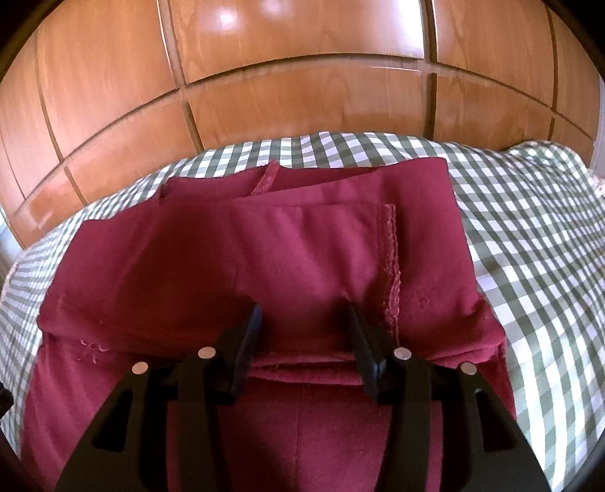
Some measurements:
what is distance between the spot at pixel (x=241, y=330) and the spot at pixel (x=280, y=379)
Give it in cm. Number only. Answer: 3.2
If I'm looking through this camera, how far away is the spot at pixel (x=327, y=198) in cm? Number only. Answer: 16.7
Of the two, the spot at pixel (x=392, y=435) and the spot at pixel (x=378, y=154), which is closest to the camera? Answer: spot at pixel (x=392, y=435)
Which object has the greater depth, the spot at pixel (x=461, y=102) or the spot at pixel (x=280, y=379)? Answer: spot at pixel (x=461, y=102)
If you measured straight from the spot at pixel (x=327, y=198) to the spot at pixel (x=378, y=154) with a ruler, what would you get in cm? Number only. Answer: 12.9
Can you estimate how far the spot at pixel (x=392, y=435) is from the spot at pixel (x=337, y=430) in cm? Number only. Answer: 5.2
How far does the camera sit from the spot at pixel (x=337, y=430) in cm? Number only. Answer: 8.4
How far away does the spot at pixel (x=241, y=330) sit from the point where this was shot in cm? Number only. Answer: 9.3
